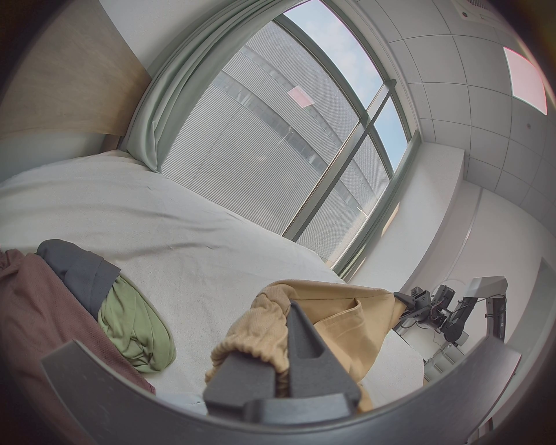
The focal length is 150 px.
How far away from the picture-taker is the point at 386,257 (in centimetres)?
171.6

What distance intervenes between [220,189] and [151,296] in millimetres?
1025

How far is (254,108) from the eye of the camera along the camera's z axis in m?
0.983

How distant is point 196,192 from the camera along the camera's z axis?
1039 millimetres

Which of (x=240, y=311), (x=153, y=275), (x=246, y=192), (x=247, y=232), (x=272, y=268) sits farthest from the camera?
(x=246, y=192)

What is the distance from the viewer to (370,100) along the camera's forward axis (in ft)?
4.440

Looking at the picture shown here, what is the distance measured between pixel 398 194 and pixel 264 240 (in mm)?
2123

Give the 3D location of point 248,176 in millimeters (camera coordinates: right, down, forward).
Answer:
(-240, -377, 1194)

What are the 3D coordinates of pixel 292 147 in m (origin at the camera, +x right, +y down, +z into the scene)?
(0.130, -0.672, 1.257)

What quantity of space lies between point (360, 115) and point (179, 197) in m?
1.981

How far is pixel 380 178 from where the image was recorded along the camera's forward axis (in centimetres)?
188.7

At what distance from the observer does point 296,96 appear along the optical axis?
105.8 centimetres

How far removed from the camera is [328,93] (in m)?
1.150

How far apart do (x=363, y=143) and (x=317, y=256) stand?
4.679 ft

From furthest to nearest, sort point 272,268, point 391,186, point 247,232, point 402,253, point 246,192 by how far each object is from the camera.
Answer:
point 391,186, point 402,253, point 246,192, point 247,232, point 272,268

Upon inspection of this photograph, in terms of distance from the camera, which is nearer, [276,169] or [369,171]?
[276,169]

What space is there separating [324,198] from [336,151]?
0.549m

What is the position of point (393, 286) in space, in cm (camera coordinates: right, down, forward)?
(145.9, 80.8, 150.7)

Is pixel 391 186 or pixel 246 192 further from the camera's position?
pixel 391 186

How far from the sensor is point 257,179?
4.066 feet

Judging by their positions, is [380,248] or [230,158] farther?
[380,248]

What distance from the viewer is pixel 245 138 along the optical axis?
3.469 ft

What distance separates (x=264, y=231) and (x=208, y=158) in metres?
0.701
